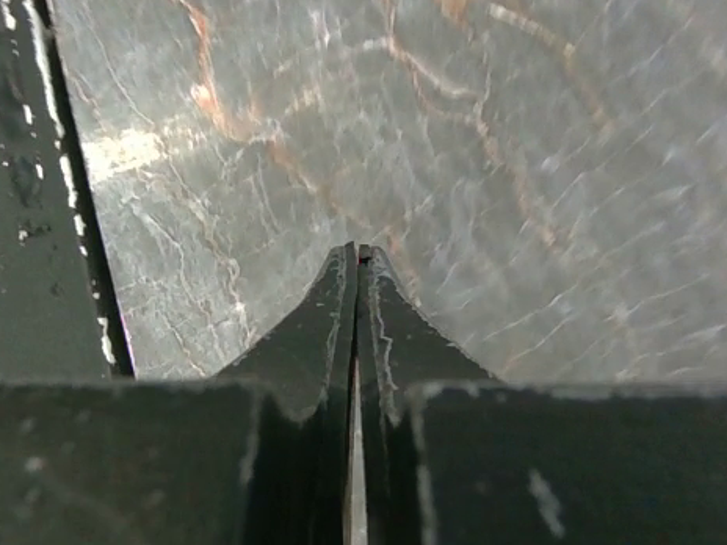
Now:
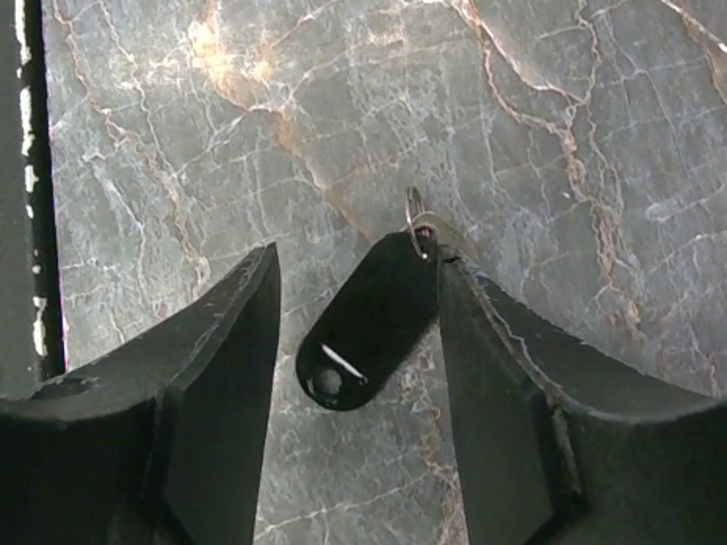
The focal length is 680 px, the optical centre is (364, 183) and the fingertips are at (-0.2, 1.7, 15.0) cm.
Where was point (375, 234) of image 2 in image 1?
[359, 216]
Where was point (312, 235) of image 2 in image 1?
[313, 226]
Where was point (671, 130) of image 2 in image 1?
[547, 107]
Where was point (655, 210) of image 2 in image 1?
[548, 163]
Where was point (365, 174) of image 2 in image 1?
[344, 174]
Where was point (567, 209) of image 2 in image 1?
[490, 172]
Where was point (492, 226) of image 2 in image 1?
[442, 194]
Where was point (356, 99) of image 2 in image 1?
[327, 122]
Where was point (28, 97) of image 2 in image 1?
[68, 162]
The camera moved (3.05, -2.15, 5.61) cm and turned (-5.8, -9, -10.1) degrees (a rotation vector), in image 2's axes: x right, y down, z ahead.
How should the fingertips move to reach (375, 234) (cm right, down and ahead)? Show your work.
In image 1: (359, 216)
Lens distortion: small
With the camera's turn undone = (359, 216) rotated by (5.8, 9, 10.1) degrees = (466, 155)
Parallax in x = 466 - 375 = 91 px
Pixels from centre = 466 - 364 = 102 px
Depth = (focal length * move right - pixels from centre * move ahead) / parallax = (680 * 3.05 - 102 * 5.61) / 91 = (2074 - 572.22) / 91 = 1501.78 / 91 = 16.5 cm
Right of the camera = (x - centre x) * depth / focal length = (375 - 364) * 16.5 / 680 = 0.3 cm
Down from the camera = (y - centre y) * depth / focal length = (234 - 183) * 16.5 / 680 = 1.2 cm
From the fingertips = (right, down, depth) - fingertips = (0.3, 1.2, 16.5) - (-0.2, 1.7, 15.0) = (0.5, -0.5, 1.5) cm
Would the fingertips close on that exact spot? maybe
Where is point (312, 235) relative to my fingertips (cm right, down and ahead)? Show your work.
In image 1: (313, 226)
Lens distortion: small
With the camera's turn undone = (313, 226) rotated by (5.8, 9, 10.1) degrees = (419, 157)
Parallax in x = 419 - 312 = 107 px
Pixels from centre = 419 - 364 = 55 px
Depth = (focal length * move right - pixels from centre * move ahead) / parallax = (680 * 3.05 - 55 * 5.61) / 107 = (2074 - 308.55) / 107 = 1765.45 / 107 = 16.5 cm
Right of the camera = (x - centre x) * depth / focal length = (312 - 364) * 16.5 / 680 = -1.3 cm
Down from the camera = (y - centre y) * depth / focal length = (235 - 183) * 16.5 / 680 = 1.3 cm
From the fingertips = (right, down, depth) - fingertips = (-1.3, 1.3, 16.5) - (-0.2, 1.7, 15.0) = (-1.1, -0.4, 1.5) cm
Would the fingertips close on that exact spot? maybe
